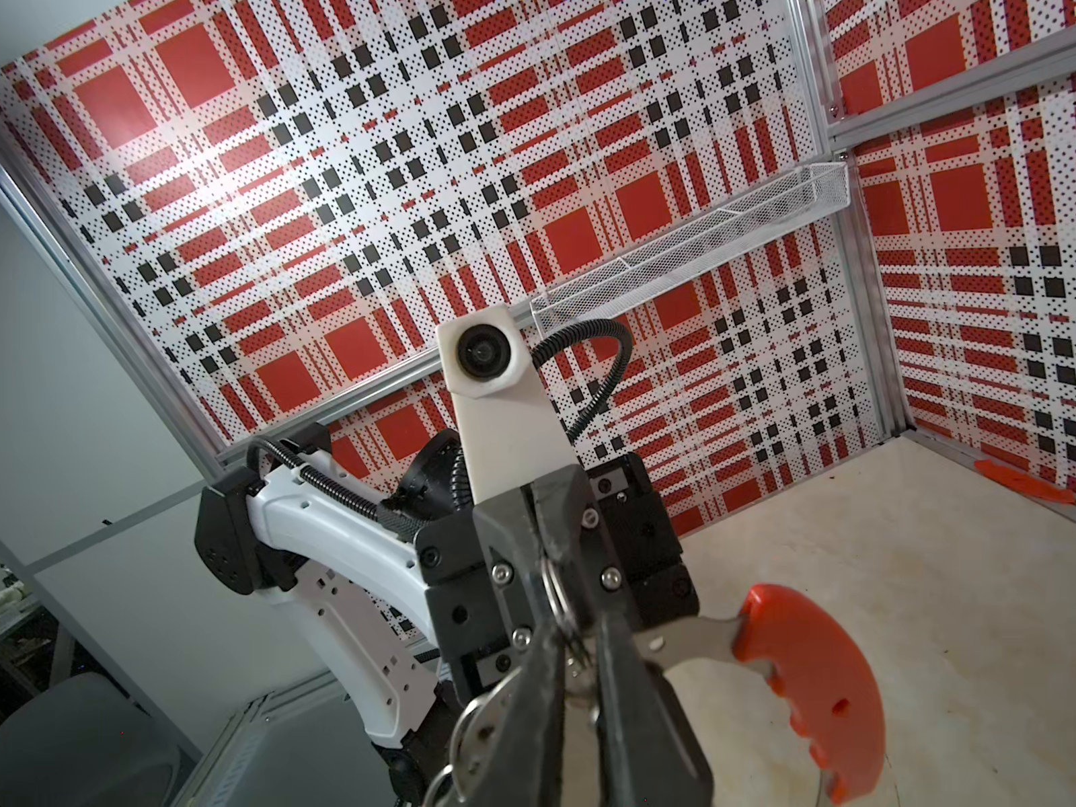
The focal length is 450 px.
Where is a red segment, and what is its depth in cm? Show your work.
Position in the image: (111, 102)
Edge pixels: (94, 121), (137, 93)
Size in the image = sqrt((137 - 94)**2 + (121 - 93)**2) = 51 px
Actual size ~ 6.5 cm
Distance from the camera = focal length * actual size / size in the image = 450 * 6.5 / 51 = 57.4 cm
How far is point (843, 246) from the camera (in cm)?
71.4
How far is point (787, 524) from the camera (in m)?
0.68
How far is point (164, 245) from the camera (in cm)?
62.6
